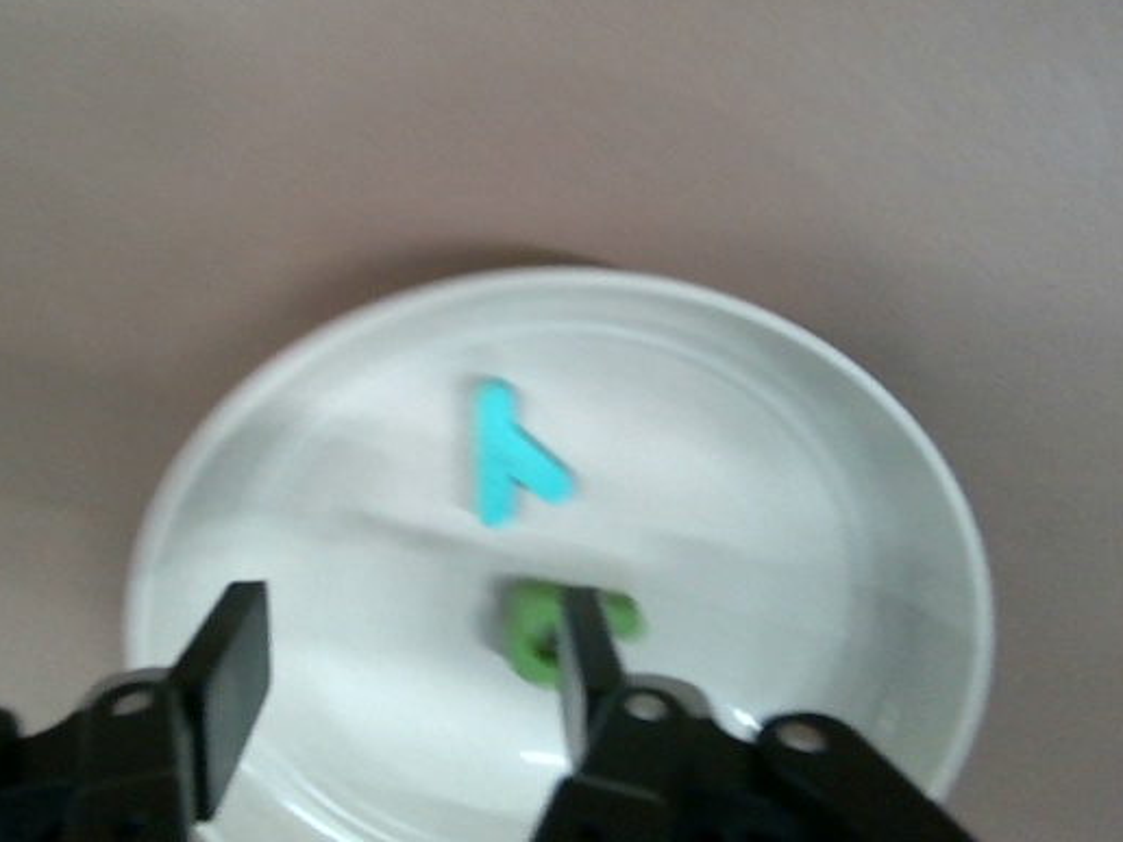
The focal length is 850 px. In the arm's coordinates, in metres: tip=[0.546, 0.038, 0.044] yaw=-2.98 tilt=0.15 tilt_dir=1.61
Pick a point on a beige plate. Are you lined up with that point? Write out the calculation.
Beige plate: at (793, 494)
Where the gripper would land: (430, 519)
Gap right in the image ≈ 0.087 m
Gap up in the image ≈ 0.007 m
Image right, in the arm's axes = (cos(yaw), sin(yaw)) = (cos(-2.98), sin(-2.98)) = (-0.987, -0.161)
Image up, in the arm's axes = (-sin(yaw), cos(yaw)) = (0.161, -0.987)
Move = gap right * image right + gap up * image up = 0.087 * (-0.987, -0.161) + 0.007 * (0.161, -0.987) = (-0.085, -0.021) m
Target = tip + move = (0.546, 0.038) + (-0.085, -0.021) = (0.461, 0.017) m
Distance to move = sqrt((-0.085)^2 + (-0.021)^2) = 0.088 m
Lined up (within 0.02 m)? 0.088 >= 0.02, so no
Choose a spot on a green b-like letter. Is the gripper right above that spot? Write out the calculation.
Green b-like letter: at (538, 634)
Where the gripper would land: (430, 519)
Gap right in the image ≈ 0.026 m
Gap up in the image ≈ -0.031 m
Image right, in the arm's axes = (cos(yaw), sin(yaw)) = (cos(-2.98), sin(-2.98)) = (-0.987, -0.161)
Image up, in the arm's axes = (-sin(yaw), cos(yaw)) = (0.161, -0.987)
Move = gap right * image right + gap up * image up = 0.026 * (-0.987, -0.161) + (-0.031) * (0.161, -0.987) = (-0.031, 0.026) m
Target = tip + move = (0.546, 0.038) + (-0.031, 0.026) = (0.515, 0.064) m
Distance to move = sqrt((-0.031)^2 + 0.026^2) = 0.040 m
Lined up (within 0.02 m)? 0.040 >= 0.02, so no
